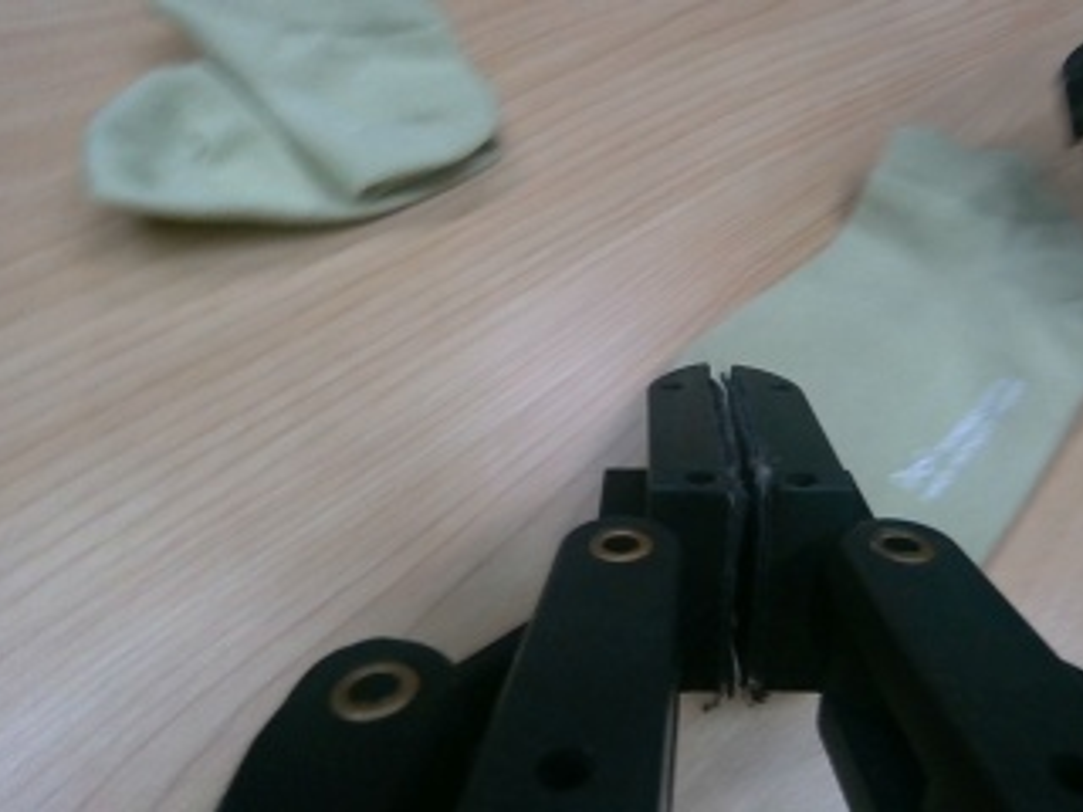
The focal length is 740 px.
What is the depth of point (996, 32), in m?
0.309
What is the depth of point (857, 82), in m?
0.263
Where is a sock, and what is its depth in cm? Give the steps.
Location: (945, 329)
Edge pixels: (831, 244), (1053, 447)
Apparent size = √((1053 - 831)² + (447 - 244)²) = 301 px
Real size ≈ 7.9 cm
Depth = focal length × real size / apparent size = 740 × 7.9 / 301 = 19.4 cm
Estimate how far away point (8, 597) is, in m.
0.120
